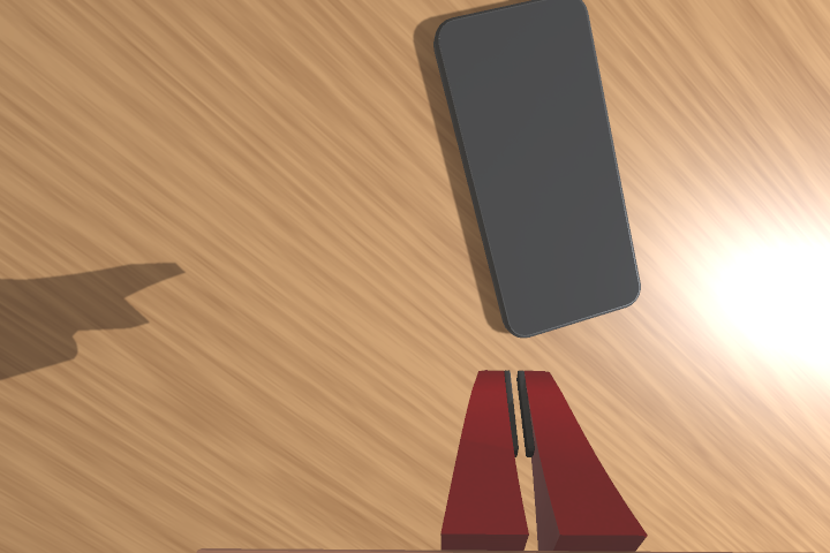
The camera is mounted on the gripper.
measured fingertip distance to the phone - 11 cm.
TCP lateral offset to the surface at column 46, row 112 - 18 cm to the left.
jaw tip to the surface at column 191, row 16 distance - 19 cm.
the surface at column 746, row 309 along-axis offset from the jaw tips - 9 cm.
